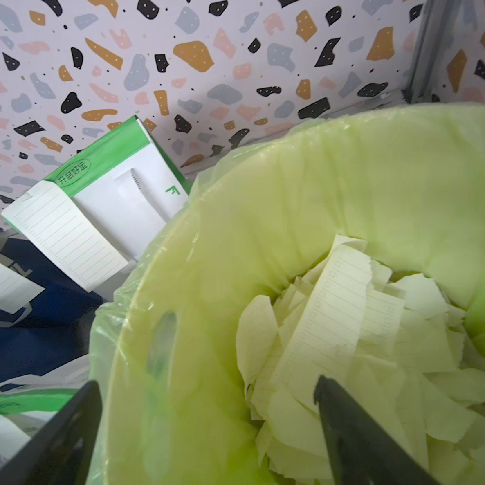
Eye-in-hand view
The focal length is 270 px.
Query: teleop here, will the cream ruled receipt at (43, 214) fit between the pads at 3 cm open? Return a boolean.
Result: False
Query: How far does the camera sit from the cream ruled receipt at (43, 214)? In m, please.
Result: About 0.325 m.
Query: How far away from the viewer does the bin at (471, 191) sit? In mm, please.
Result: About 153 mm.
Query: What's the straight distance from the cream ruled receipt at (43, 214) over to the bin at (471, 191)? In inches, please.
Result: About 15.1 in.
